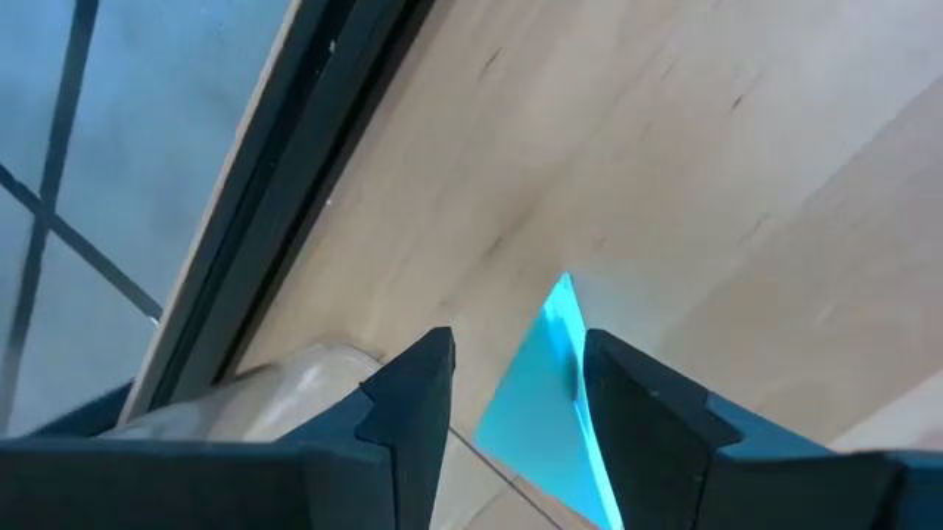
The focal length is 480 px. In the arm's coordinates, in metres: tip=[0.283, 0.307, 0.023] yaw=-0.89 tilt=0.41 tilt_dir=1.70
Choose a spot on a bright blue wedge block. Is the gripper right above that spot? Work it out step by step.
Bright blue wedge block: at (545, 390)
Where the gripper would land: (539, 331)
Offset right in the image ≈ 0.002 m
Offset up in the image ≈ -0.017 m
Image right, in the arm's axes = (cos(yaw), sin(yaw)) = (cos(-0.89), sin(-0.89)) = (0.629, -0.777)
Image up, in the arm's axes = (-sin(yaw), cos(yaw)) = (0.777, 0.629)
Move = offset right * image right + offset up * image up = 0.002 * (0.629, -0.777) + (-0.017) * (0.777, 0.629) = (-0.012, -0.012) m
Goal = tip + move = (0.283, 0.307) + (-0.012, -0.012) = (0.271, 0.295) m
Length of the move = sqrt((-0.012)^2 + (-0.012)^2) = 0.017 m
Lined up (within 0.02 m)? 0.017 < 0.02, so yes
